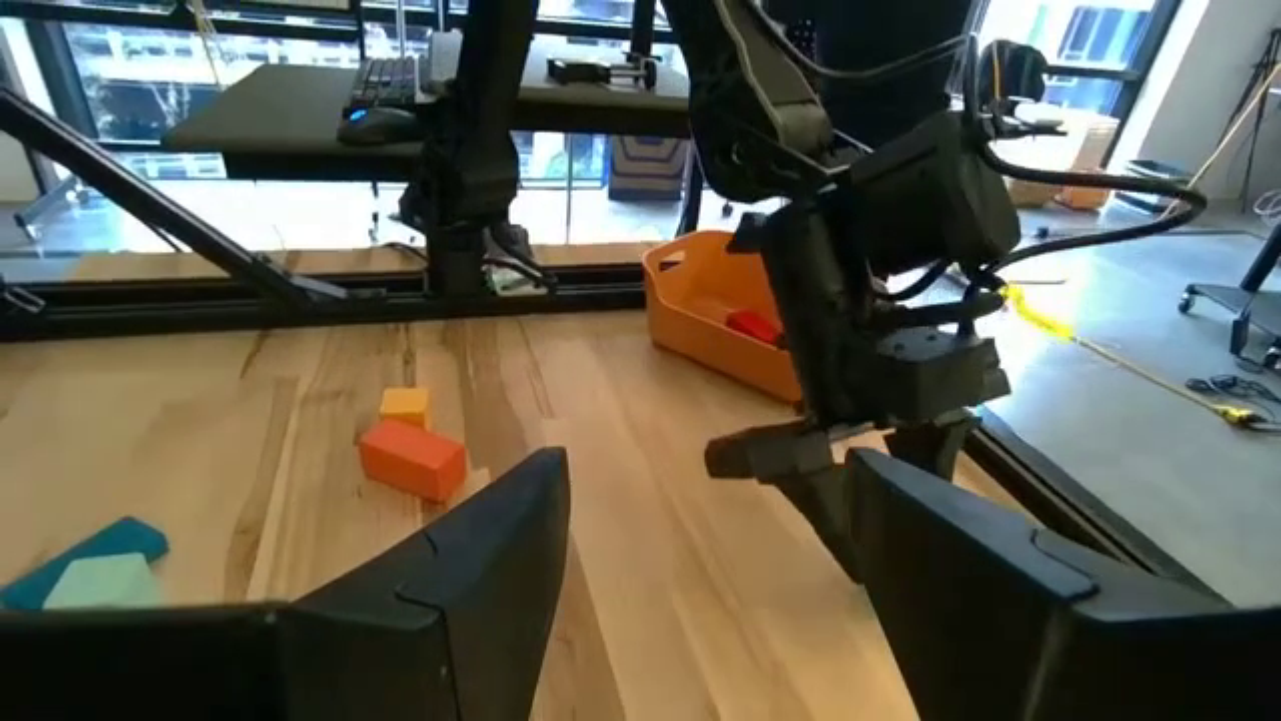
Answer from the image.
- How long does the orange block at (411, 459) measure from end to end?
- 6.7 cm
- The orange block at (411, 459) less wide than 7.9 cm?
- Yes
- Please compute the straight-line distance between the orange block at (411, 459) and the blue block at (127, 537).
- 14.5 cm
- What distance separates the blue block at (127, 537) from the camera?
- 34.0 cm
